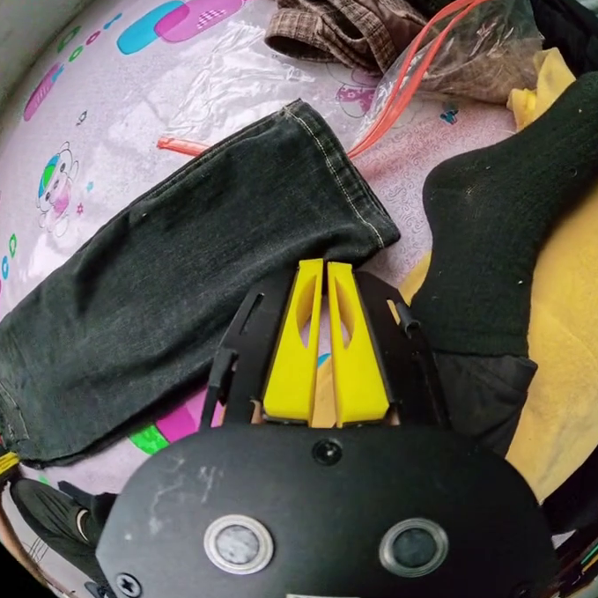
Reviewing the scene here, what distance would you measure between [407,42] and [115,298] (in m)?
0.49

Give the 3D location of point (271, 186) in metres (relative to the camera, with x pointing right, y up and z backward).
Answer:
(-0.032, 0.123, -0.256)

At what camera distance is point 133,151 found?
28.0 centimetres

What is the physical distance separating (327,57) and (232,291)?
338mm

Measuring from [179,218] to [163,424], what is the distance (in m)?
0.29

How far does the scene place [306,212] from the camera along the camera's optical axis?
0.851ft

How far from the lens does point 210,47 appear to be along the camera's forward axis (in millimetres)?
252

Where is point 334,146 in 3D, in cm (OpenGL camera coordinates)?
(3.5, 16.1, -23.1)

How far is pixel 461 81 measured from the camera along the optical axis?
7.47 inches

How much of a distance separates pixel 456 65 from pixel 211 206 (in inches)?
14.03

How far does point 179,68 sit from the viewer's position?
260 millimetres

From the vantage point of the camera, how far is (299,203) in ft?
0.85

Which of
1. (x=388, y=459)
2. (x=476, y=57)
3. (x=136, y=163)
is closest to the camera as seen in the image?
(x=388, y=459)

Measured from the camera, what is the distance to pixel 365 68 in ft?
0.68

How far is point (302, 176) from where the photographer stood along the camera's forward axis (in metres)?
0.25

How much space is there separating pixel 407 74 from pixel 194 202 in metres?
0.28

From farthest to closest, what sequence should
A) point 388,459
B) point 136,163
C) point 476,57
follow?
1. point 136,163
2. point 476,57
3. point 388,459

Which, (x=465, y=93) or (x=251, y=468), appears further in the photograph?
(x=465, y=93)

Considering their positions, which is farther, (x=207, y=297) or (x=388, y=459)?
(x=207, y=297)

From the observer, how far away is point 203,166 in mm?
257

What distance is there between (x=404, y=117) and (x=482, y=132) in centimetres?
12.3

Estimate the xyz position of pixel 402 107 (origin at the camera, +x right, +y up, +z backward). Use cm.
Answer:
(10.2, 19.0, -18.6)
